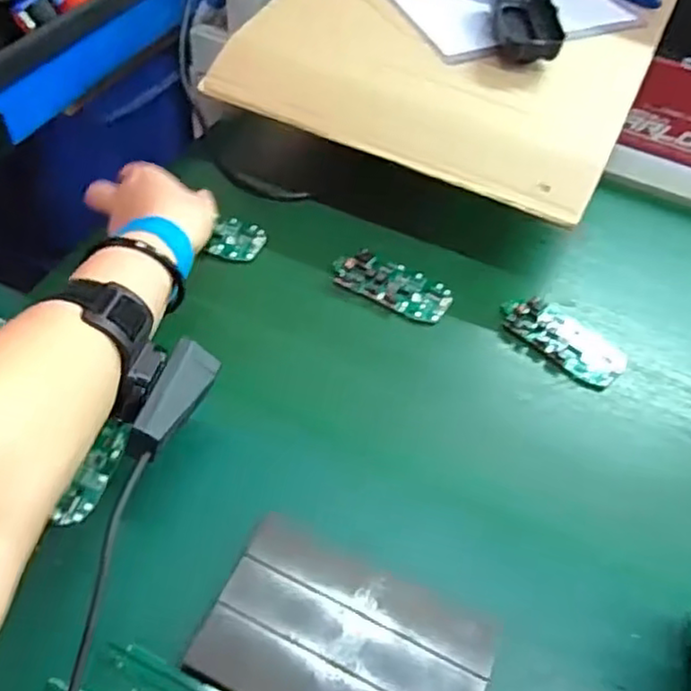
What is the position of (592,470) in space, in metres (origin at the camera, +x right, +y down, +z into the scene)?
(0.168, 0.086, 0.462)

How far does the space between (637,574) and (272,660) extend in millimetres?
230

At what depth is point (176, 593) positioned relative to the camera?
0.387 metres

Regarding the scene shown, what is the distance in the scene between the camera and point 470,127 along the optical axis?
546 mm

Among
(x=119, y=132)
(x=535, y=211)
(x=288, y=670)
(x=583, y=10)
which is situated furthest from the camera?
(x=119, y=132)

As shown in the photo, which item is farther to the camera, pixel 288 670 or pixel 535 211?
pixel 535 211

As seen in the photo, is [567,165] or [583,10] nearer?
[567,165]

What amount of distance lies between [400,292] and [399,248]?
5.8 centimetres

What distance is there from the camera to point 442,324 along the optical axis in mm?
531

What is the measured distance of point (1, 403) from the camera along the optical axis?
279 millimetres

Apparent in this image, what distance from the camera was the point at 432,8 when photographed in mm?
638

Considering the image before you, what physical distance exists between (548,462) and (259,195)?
13.27 inches

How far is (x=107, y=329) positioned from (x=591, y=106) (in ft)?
1.418

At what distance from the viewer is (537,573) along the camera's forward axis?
1.375 feet

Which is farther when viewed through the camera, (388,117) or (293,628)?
(388,117)

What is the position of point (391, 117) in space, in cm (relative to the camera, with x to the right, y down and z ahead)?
(3.6, -18.4, 55.2)

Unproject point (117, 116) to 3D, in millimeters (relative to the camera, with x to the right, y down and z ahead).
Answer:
(-266, -265, 784)

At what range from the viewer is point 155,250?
396 millimetres

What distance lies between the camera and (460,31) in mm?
616

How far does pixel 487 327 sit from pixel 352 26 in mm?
306

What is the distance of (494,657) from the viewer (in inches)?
14.60

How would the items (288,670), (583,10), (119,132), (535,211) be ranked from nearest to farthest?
1. (288,670)
2. (535,211)
3. (583,10)
4. (119,132)

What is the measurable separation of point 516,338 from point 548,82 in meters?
0.224
